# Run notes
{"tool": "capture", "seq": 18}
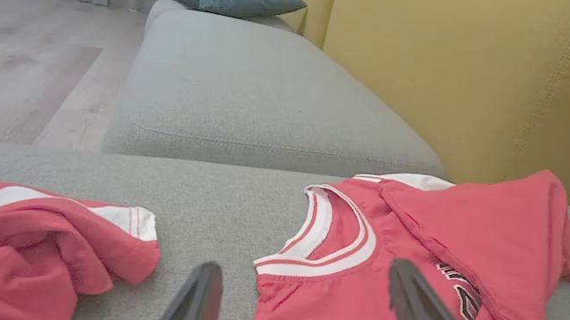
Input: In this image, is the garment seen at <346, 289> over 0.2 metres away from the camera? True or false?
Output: true
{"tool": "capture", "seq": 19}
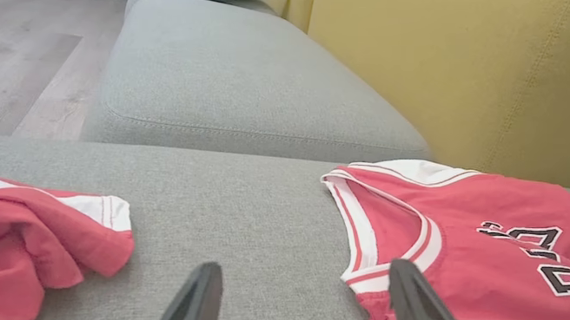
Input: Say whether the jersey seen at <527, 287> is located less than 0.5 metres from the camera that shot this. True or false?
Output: true
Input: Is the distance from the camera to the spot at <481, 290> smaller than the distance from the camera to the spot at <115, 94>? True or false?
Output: true
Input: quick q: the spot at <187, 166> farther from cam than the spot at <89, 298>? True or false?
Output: true
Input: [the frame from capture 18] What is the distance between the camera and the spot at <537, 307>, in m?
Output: 0.254 metres
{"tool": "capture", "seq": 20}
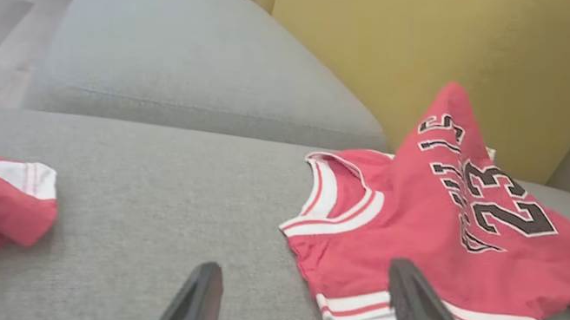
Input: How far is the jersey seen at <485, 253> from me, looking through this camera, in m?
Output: 0.336 metres
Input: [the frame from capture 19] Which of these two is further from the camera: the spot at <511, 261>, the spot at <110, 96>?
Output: the spot at <110, 96>
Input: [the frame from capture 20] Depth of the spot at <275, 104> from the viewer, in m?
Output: 0.675 metres
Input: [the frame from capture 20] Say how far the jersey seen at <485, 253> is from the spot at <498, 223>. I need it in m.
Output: 0.067 metres
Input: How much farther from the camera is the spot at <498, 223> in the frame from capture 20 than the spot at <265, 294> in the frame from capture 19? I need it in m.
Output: 0.141 metres
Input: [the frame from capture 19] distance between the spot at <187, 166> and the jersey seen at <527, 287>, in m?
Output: 0.296 metres
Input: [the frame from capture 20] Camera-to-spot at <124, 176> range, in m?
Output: 0.317 metres
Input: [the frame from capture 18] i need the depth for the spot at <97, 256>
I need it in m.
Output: 0.231 metres
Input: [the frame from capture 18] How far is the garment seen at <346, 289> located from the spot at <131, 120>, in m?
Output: 0.462 metres
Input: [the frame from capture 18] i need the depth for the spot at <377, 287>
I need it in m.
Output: 0.279 metres
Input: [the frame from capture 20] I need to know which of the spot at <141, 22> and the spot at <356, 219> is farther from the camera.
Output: the spot at <141, 22>
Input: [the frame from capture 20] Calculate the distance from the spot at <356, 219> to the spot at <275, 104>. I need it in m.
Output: 0.383 metres
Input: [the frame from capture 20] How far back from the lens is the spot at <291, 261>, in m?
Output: 0.272 metres
